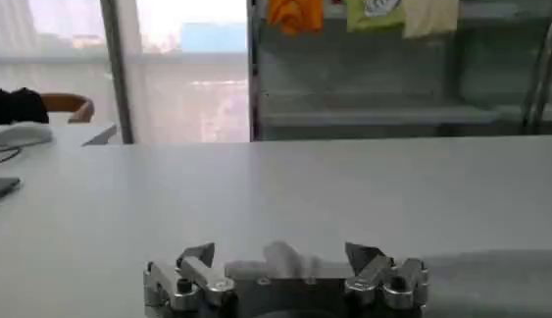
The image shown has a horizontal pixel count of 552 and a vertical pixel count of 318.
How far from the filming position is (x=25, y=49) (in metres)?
1.652

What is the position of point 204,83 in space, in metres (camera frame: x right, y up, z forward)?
(-0.388, 0.404, 1.746)

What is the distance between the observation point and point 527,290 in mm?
241

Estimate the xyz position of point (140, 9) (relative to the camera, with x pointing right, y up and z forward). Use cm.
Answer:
(-68.5, 75.5, 162.1)

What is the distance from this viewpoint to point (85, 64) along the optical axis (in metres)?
1.689

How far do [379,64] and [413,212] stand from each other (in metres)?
1.314

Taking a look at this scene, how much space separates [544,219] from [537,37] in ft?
4.136

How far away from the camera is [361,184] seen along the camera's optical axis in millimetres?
448

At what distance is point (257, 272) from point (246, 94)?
1582 millimetres

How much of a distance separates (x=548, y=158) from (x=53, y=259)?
0.720m

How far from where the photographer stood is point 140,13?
64.08 inches

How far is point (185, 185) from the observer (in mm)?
436

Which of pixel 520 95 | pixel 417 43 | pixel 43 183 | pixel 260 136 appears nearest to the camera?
pixel 43 183

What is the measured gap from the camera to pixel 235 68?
172.8 cm

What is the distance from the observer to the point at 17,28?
1.622 metres

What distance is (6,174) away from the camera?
0.475 m

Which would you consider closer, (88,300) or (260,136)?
(88,300)

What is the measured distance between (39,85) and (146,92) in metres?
0.584

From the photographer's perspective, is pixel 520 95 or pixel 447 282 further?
pixel 520 95

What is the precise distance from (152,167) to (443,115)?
3.598ft

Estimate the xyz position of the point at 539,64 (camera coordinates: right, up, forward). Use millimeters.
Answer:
(884, 316, 1130)

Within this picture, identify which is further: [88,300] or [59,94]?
[59,94]

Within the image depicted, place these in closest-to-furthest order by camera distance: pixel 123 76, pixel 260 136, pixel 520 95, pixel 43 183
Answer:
pixel 43 183, pixel 260 136, pixel 520 95, pixel 123 76
